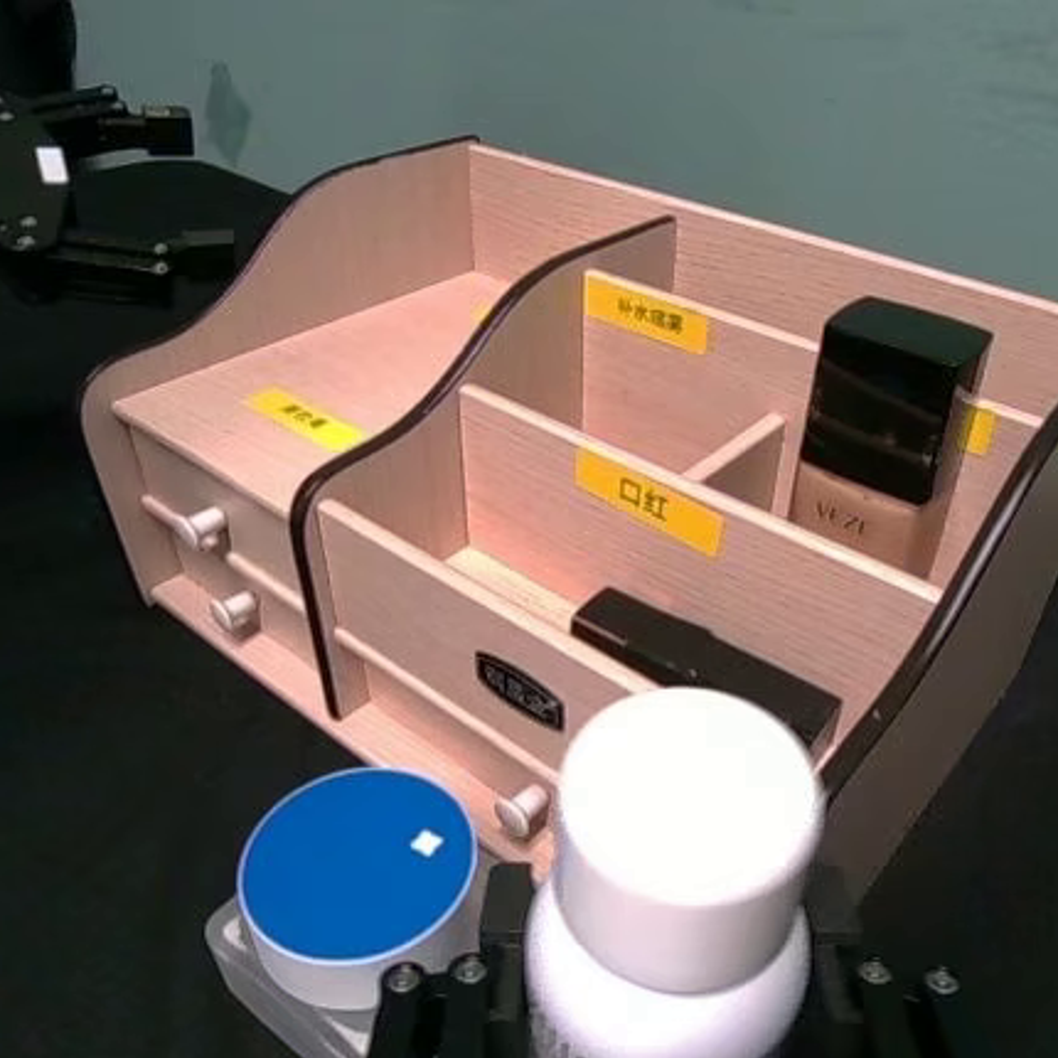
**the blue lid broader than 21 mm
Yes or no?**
Yes.

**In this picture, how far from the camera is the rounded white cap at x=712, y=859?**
115 mm.

